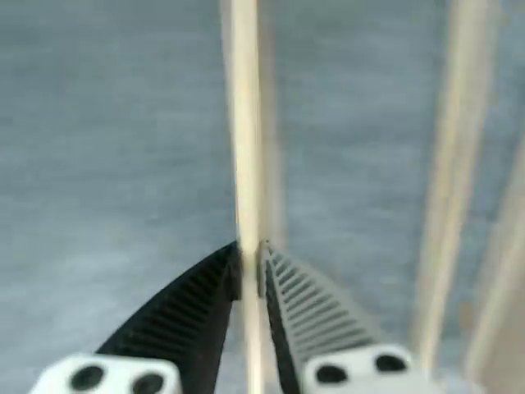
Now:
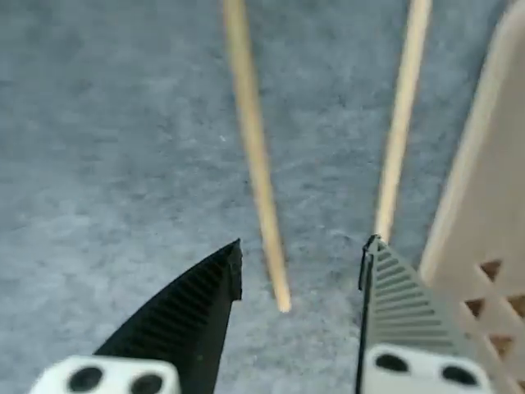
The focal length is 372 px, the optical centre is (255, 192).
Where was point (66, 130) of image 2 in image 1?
[88, 166]
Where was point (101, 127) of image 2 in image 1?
[127, 163]
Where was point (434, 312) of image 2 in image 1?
on the gripper
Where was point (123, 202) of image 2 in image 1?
[146, 244]
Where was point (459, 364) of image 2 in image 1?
on the gripper
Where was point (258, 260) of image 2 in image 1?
hidden
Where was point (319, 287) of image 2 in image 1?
hidden
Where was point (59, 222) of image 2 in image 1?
[74, 264]
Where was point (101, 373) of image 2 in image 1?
on the gripper
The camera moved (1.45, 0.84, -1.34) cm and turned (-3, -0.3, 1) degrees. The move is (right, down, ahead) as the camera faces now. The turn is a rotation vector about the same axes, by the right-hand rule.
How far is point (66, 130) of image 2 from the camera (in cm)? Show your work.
Match in image 1: (88, 166)
Lens distortion: small
Without the rotation = (88, 166) rotated by (3, 0.3, -1) degrees = (89, 149)
Disparity in x = 89 − 66 = 23 px
Pixels from centre = 89 − 255 = -166 px
Depth = (focal length × move right − pixels from centre × move ahead) / disparity = (372 × 1.45 − (-166) × (-1.34)) / 23 = (539.4 − 222.44) / 23 = 316.96 / 23 = 13.8 cm
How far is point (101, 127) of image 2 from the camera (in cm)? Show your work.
Match in image 1: (127, 163)
Lens distortion: small
Without the rotation = (127, 163) rotated by (3, 0.3, -1) degrees = (128, 146)
Disparity in x = 128 − 101 = 27 px
Pixels from centre = 128 − 255 = -127 px
Depth = (focal length × move right − pixels from centre × move ahead) / disparity = (372 × 1.45 − (-127) × (-1.34)) / 27 = (539.4 − 170.18) / 27 = 369.22 / 27 = 13.7 cm
